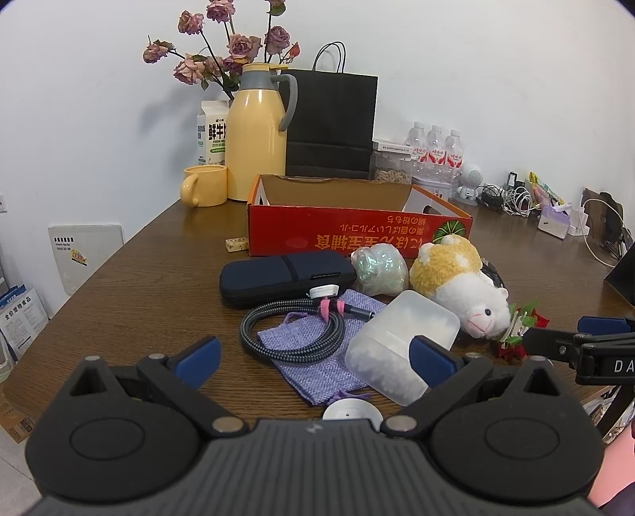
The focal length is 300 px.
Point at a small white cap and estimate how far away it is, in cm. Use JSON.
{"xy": [327, 291], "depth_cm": 27.5}
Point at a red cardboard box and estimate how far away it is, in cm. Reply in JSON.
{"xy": [294, 214], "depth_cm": 36.4}
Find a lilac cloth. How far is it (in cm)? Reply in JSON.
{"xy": [318, 380], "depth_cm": 20.1}
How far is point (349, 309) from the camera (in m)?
0.258
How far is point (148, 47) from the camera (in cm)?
49.5
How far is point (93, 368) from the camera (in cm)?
7.0
